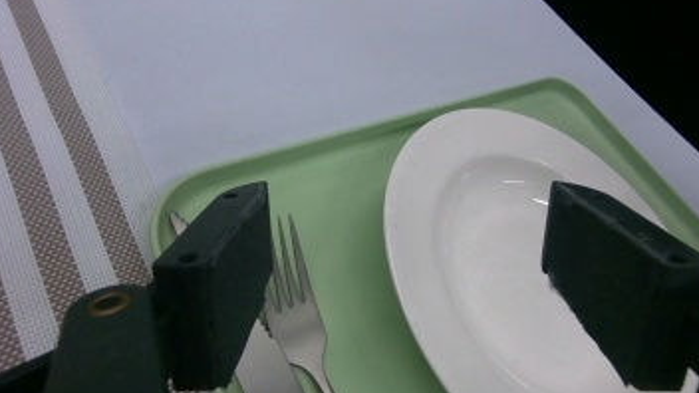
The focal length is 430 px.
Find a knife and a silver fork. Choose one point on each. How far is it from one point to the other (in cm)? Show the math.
Knife: at (269, 380), depth: about 17.3 cm
Silver fork: at (304, 324), depth: about 19.1 cm
Offset across the image: about 2.0 cm
Depth offset = 19.1 - 17.3 = 1.8 cm
Straight-line distance = sqrt(offset across the image^2 + depth offset^2) = sqrt(2.0^2 + 1.8^2) = 2.7 cm
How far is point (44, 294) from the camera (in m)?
0.162
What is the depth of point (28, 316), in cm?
15.7
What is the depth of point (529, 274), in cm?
25.5
